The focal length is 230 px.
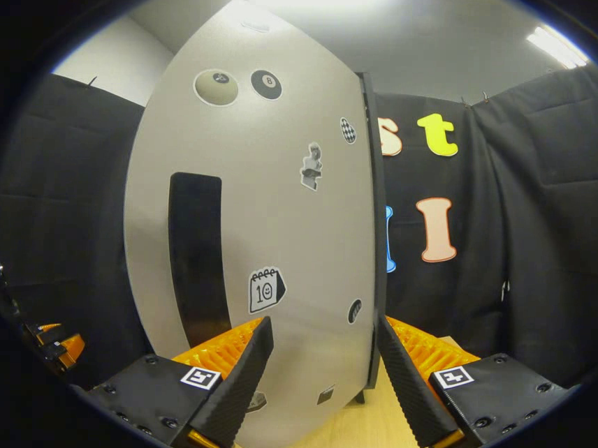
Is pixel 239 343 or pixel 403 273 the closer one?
pixel 239 343

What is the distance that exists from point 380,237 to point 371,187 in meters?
0.099

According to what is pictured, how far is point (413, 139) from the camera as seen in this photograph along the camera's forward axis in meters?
0.826

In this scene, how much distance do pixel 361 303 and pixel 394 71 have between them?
133.8cm

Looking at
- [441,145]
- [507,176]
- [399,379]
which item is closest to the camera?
[399,379]

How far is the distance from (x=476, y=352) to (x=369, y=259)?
915mm

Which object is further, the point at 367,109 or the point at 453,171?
the point at 453,171

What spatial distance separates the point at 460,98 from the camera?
0.806m

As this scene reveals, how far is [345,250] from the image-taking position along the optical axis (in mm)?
292

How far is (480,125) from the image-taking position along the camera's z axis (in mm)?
731

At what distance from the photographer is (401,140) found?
830mm

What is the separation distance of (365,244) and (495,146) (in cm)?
95.3

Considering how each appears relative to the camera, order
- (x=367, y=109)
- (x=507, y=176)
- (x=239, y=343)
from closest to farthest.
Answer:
(x=239, y=343)
(x=367, y=109)
(x=507, y=176)

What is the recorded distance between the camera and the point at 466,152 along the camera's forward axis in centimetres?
76.9

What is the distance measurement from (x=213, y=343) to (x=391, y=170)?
0.871m

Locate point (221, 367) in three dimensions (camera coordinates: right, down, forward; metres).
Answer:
(-0.039, 0.076, 0.080)

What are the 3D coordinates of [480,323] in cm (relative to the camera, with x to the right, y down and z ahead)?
(75.0, 48.4, 61.5)

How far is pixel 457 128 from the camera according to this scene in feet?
2.624

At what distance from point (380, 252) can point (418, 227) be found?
489 millimetres

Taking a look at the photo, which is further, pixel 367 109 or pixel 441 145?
pixel 441 145

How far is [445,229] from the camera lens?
0.724 metres

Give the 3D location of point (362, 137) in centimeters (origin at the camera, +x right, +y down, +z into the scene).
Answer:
(10.8, -17.3, 35.2)

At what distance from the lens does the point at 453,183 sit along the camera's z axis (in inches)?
29.75
